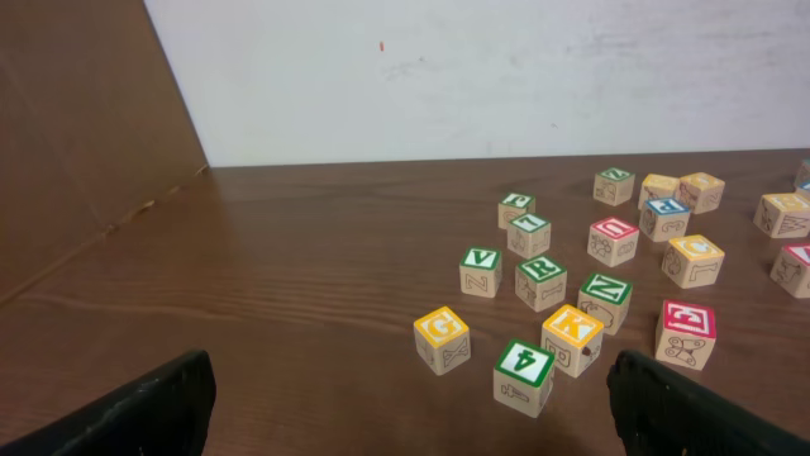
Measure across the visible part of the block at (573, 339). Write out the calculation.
Actual span ≈ 4.1 cm
Edge pixels: (550, 316), (594, 360)
Span in the image = sqrt((594 - 550)^2 + (360 - 316)^2) = 62 px
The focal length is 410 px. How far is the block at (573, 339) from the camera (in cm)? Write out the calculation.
Distance from the camera = focal length * actual span / span in the image = 410 * 4.1 / 62 = 27.1 cm
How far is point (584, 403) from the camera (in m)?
0.260
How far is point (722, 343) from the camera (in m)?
0.285
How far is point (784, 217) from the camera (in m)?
0.361
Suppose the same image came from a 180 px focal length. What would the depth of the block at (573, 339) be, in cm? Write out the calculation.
Distance from the camera = focal length * actual span / span in the image = 180 * 4.1 / 62 = 11.9 cm
